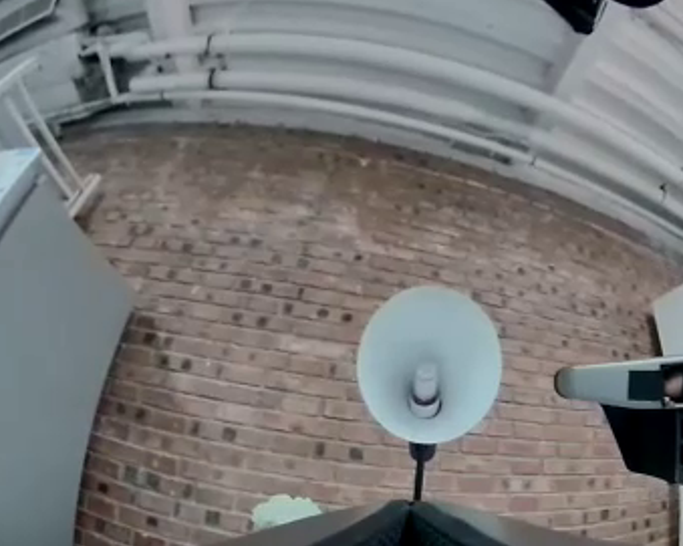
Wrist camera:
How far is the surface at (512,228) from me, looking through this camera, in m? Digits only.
1.244
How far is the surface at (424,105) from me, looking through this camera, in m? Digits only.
1.273
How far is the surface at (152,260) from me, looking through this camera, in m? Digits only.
1.077
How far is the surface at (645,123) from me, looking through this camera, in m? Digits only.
1.222
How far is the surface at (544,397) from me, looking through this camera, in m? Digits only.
0.817
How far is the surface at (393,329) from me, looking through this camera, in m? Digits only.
0.291
